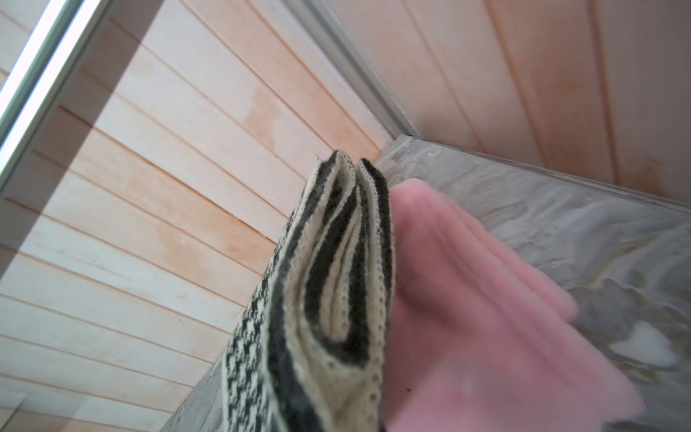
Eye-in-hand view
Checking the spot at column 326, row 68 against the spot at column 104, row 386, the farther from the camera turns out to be the spot at column 104, row 386.
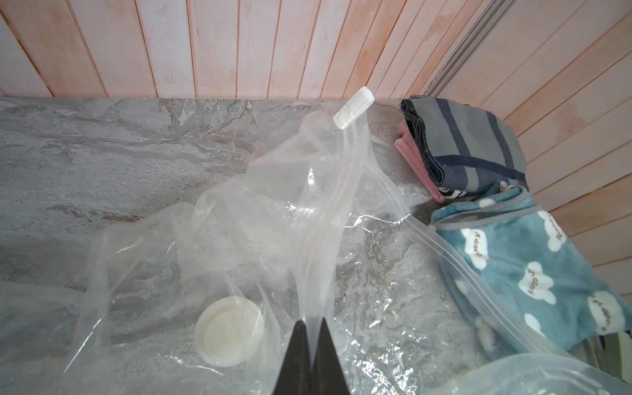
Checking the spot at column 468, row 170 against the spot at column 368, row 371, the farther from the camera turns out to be the spot at column 468, row 170.
